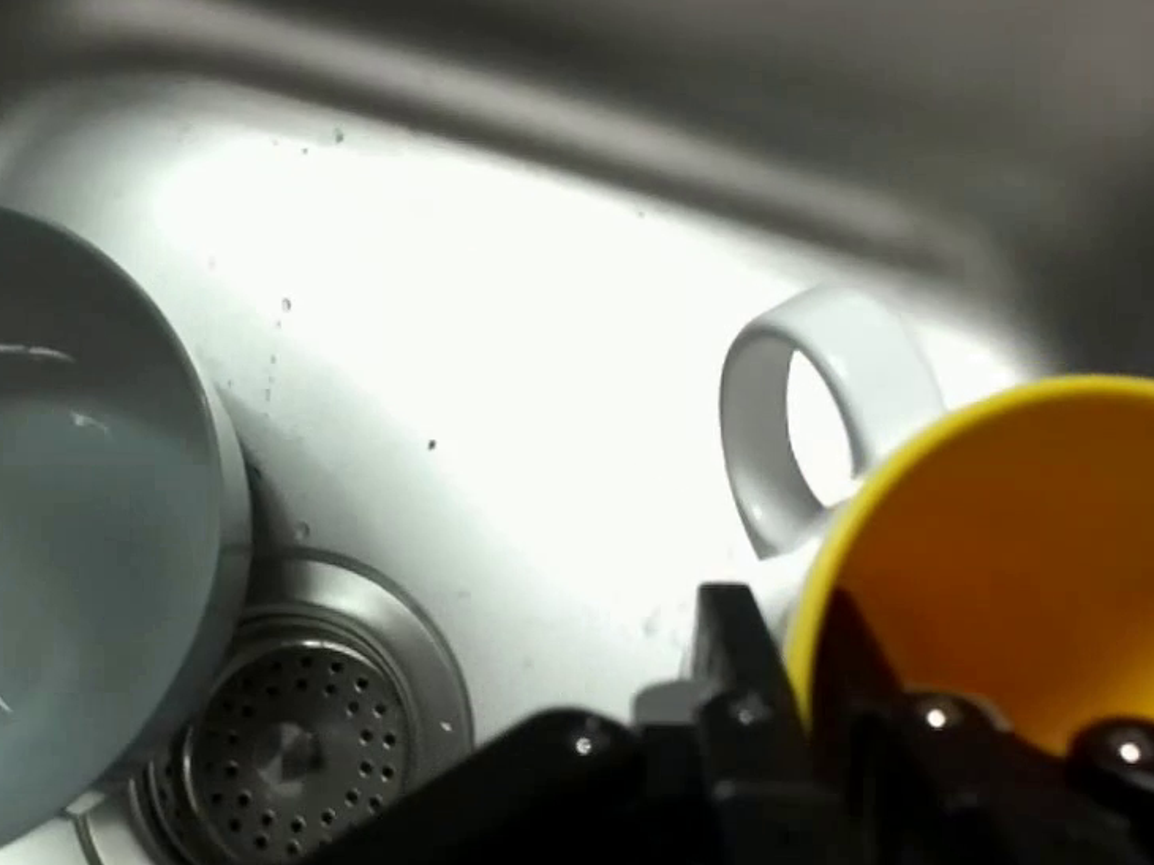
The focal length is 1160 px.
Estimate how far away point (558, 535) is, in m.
0.343
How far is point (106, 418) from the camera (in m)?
0.357
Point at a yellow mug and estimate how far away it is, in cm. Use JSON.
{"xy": [1099, 559], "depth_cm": 18.3}
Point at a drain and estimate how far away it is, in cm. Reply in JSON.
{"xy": [334, 721], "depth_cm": 34.3}
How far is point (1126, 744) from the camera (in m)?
0.119
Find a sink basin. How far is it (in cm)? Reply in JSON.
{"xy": [460, 200], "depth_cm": 36.1}
